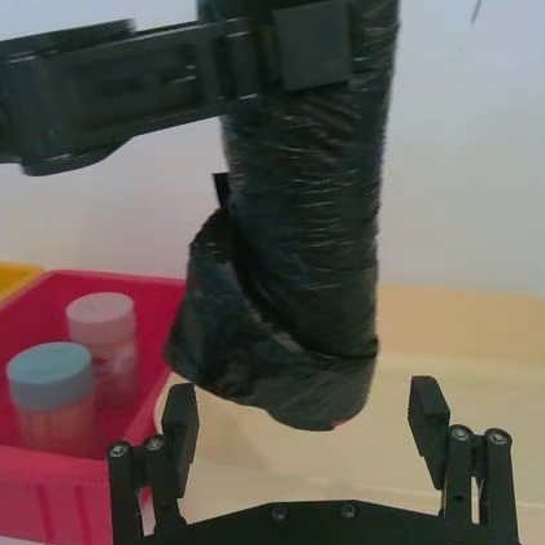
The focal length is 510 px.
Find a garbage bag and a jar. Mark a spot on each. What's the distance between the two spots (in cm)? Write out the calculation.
Garbage bag: pixel (274, 332), depth ≈ 16.0 cm
Jar: pixel (101, 318), depth ≈ 38.0 cm
Offset across the image ≈ 13.1 cm
Depth offset = 38.0 - 16.0 = 22.0 cm
Total distance = √(offset across the image² + depth offset²) = √(13.1² + 22.0²) = 25.6 cm
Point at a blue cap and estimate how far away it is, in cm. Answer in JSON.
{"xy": [49, 376], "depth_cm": 30.9}
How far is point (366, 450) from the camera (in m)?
0.384
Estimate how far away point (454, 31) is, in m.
0.451
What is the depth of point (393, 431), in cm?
40.5
